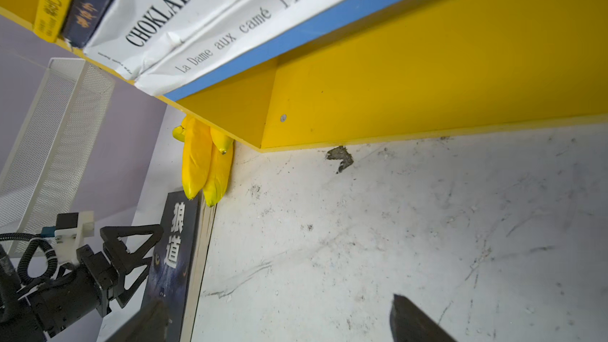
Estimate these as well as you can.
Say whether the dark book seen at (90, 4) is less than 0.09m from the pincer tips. No.
